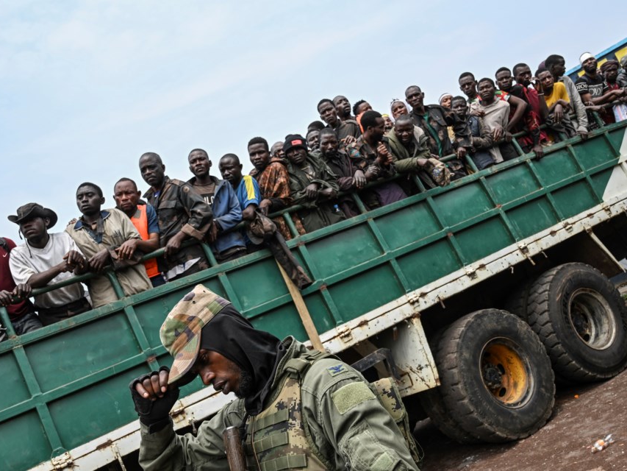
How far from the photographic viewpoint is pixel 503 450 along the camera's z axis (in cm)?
486

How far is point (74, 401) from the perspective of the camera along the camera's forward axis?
145 inches

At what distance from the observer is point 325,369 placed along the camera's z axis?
6.75ft

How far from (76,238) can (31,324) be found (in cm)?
72

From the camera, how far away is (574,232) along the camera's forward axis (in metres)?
6.18

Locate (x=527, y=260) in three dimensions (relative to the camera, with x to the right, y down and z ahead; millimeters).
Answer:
(1891, 218, 5910)

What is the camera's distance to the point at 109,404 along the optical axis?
3.77 metres

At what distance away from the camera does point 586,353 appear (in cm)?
556

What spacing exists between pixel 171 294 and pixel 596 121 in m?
5.36

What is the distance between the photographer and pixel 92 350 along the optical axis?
3.82m

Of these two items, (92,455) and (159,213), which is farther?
(159,213)

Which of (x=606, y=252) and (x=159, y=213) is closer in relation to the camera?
(x=159, y=213)

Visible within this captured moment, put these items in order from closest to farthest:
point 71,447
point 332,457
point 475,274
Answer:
point 332,457
point 71,447
point 475,274

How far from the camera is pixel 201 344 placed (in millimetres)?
2113

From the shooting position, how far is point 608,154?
6839 mm

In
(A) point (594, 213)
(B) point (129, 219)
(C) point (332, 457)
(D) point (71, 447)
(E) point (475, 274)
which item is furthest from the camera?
(A) point (594, 213)

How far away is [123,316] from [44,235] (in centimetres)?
83

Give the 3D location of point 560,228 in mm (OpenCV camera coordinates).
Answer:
(2248, -64, 6084)

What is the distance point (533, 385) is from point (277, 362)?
355 cm

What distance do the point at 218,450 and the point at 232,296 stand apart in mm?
1932

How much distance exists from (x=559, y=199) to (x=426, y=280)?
1895 mm

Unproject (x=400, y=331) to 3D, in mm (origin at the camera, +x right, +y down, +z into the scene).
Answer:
(652, 721, 5016)

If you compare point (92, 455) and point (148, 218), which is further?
point (148, 218)
